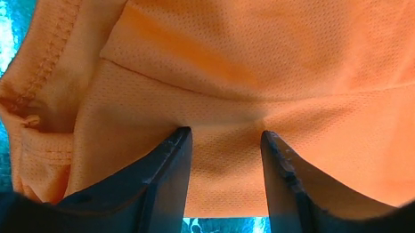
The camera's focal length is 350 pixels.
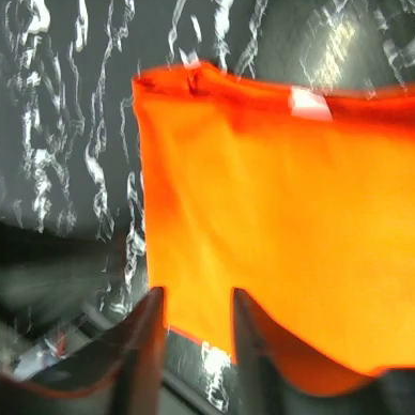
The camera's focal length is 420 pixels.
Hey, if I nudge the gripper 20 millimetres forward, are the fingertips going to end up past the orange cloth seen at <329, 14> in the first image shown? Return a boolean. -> False
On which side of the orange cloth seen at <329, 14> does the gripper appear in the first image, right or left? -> Left.
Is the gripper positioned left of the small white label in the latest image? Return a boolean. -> True
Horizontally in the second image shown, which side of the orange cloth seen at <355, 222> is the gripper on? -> Left.
